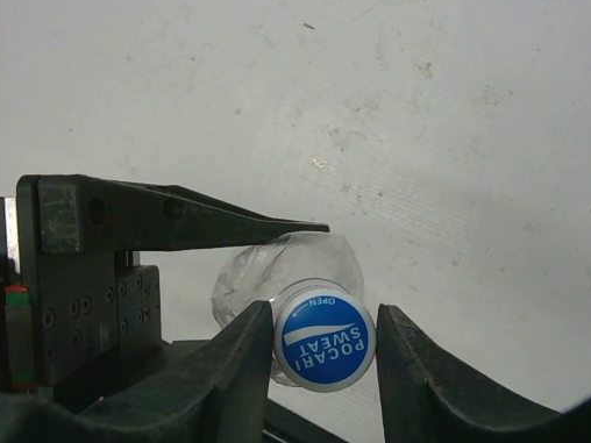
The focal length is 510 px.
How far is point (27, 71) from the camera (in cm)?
54.7
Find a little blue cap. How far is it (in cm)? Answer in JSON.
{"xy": [324, 326], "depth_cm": 13.9}
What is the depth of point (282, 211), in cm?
49.5
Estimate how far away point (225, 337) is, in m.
0.110
